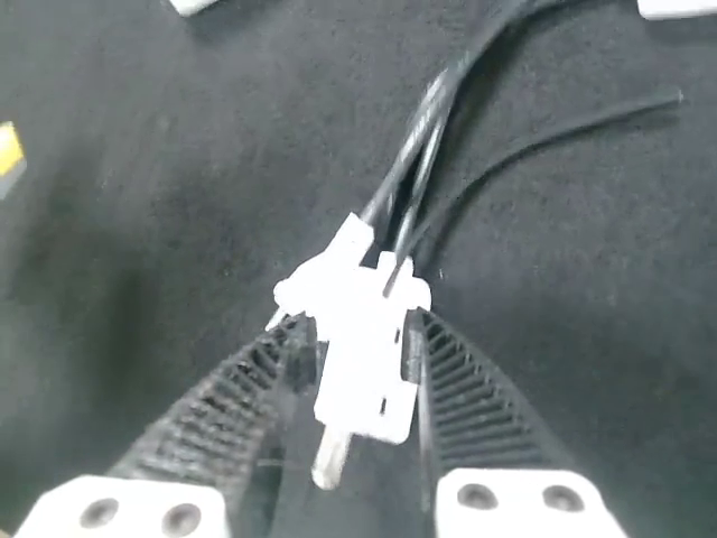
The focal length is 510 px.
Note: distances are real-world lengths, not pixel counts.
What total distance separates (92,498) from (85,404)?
5.19 inches

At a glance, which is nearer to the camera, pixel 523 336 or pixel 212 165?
pixel 523 336

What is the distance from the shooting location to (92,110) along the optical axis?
201mm

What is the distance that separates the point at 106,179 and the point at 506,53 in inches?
6.16

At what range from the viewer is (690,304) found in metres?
0.165

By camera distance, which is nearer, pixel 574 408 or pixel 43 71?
pixel 574 408

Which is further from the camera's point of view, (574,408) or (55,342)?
(55,342)

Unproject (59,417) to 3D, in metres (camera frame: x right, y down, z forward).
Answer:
(-0.108, 0.058, 0.189)

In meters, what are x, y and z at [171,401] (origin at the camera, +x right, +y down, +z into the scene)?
(-0.065, 0.051, 0.184)

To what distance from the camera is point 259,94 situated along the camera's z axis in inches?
7.59

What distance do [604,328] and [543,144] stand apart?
6.6 cm

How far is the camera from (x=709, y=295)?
0.165 meters

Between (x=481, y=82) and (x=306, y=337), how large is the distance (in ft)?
0.383

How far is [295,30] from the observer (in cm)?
19.4

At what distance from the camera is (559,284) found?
0.171 metres

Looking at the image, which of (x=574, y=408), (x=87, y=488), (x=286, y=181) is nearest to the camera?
(x=87, y=488)

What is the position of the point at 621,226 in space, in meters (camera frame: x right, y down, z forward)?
(0.090, -0.011, 0.171)

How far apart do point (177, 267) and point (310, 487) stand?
0.092 meters

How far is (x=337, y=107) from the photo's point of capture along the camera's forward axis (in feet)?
0.617

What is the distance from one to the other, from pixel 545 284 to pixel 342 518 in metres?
0.104

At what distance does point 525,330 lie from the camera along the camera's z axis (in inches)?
6.74

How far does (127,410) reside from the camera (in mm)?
186

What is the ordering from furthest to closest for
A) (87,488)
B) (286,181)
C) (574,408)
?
(286,181) > (574,408) > (87,488)
